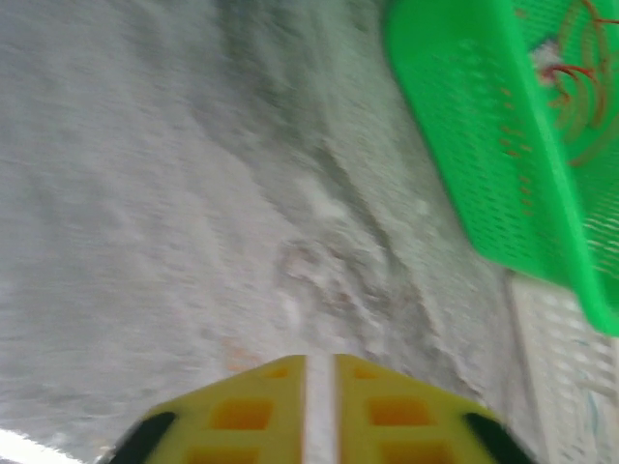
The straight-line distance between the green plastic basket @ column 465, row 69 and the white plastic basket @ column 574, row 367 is 24.7 cm.
